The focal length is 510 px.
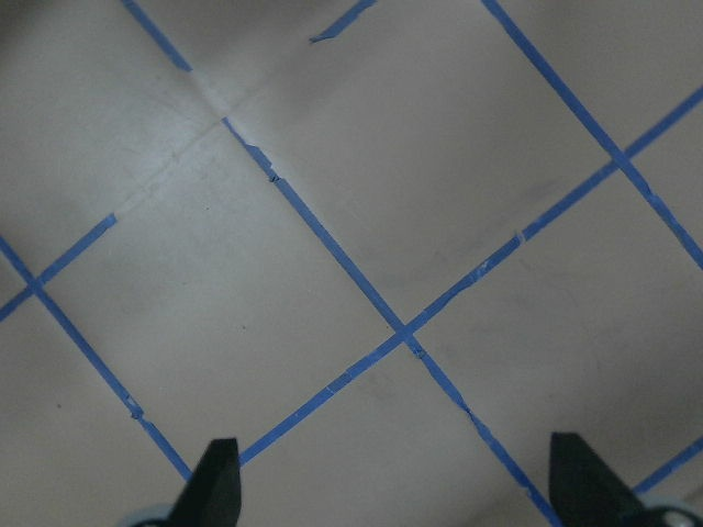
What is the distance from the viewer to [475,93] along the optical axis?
44.0cm

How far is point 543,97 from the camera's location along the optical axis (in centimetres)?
43.6

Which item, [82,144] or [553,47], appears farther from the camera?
[82,144]

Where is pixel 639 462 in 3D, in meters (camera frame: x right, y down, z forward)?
(0.250, 0.175, 0.445)

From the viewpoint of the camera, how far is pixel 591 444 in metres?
0.45

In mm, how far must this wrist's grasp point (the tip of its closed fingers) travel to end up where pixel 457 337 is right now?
301

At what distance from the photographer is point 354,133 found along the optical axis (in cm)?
44.8

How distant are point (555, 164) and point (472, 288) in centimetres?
12.7

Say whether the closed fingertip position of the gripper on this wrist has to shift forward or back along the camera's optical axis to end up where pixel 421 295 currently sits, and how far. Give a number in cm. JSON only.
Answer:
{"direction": "forward", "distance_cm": 29.1}

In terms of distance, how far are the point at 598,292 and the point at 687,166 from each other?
0.13 meters

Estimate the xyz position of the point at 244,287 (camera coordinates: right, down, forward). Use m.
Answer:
(-0.099, 0.021, 0.461)

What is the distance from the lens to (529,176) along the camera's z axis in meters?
0.44

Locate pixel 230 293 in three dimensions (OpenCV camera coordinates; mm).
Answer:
(-112, 27, 462)

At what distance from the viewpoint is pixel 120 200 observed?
465 millimetres

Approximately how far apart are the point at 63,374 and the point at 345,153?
0.33 metres

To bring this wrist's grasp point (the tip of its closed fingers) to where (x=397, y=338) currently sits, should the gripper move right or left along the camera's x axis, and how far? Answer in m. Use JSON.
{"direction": "right", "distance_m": 0.027}

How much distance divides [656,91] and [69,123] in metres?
0.52

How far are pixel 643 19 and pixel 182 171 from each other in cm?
41.8

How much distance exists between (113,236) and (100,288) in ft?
0.16

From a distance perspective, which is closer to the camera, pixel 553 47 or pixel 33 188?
pixel 553 47

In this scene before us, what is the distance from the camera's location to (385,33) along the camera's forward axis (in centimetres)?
44.3

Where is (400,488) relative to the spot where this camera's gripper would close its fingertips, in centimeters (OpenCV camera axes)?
(3.0, 14.5, 30.0)

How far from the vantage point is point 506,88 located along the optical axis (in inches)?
17.24

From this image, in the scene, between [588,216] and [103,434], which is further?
[103,434]

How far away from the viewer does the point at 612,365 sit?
1.453ft
